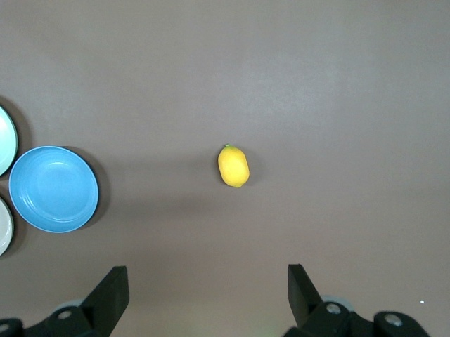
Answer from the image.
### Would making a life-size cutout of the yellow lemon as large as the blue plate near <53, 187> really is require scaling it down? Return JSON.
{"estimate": "no"}

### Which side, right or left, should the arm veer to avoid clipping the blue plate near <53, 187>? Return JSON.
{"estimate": "right"}

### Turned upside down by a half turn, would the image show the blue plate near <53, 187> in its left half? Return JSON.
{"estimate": "no"}

